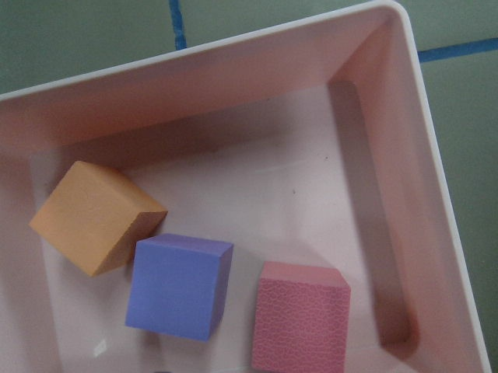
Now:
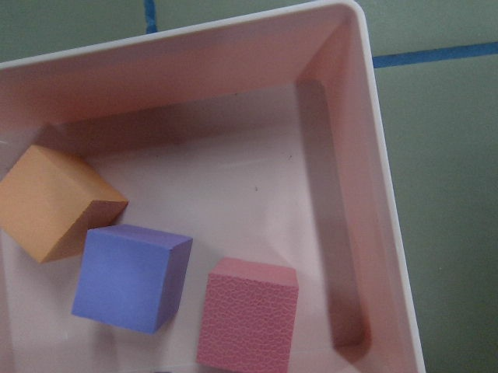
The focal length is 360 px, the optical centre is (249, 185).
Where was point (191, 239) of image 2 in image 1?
[232, 245]
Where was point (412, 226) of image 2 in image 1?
hidden
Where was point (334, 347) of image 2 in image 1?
[381, 345]
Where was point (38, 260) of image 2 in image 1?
[89, 274]
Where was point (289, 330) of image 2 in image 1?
[344, 331]
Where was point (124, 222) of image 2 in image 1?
[165, 231]
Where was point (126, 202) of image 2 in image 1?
[166, 212]
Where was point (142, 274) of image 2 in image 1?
[193, 283]
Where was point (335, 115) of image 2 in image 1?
[370, 114]
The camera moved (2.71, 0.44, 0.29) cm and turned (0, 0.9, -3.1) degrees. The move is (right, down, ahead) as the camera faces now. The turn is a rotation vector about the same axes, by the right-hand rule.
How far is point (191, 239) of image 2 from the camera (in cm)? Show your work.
Match in image 1: (232, 245)
Lens distortion: small
With the camera's turn undone = (232, 245) rotated by (0, -0.9, 3.1) degrees = (223, 244)
Shift in x = 223 - 191 = 32 px
Pixels from centre = 223 - 249 = -26 px
Depth = (focal length * move right - pixels from centre * move ahead) / shift = (360 * 2.71 - (-26) * 0.29) / 32 = (975.6 - (-7.54)) / 32 = 983.14 / 32 = 30.7 cm
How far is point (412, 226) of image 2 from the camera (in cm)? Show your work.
Match in image 1: hidden, so can't triangulate
Estimated depth ~ 29.4 cm
